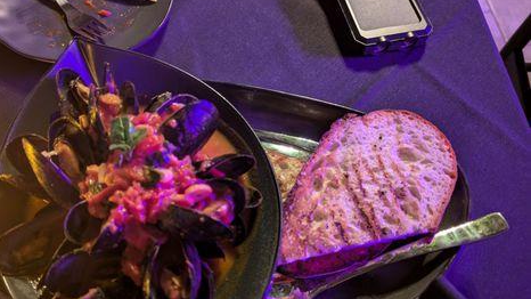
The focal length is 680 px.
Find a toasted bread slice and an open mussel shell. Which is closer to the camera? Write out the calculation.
Toasted bread slice: pixel (366, 190), depth ≈ 52.5 cm
Open mussel shell: pixel (174, 277), depth ≈ 38.7 cm
Comparison: 38.7 < 52.5
Closer to the camera: open mussel shell
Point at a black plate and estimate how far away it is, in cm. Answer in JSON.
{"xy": [349, 293], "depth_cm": 48.5}
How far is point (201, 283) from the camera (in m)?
0.387
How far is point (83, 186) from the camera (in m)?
0.405
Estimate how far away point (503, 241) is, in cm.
54.7
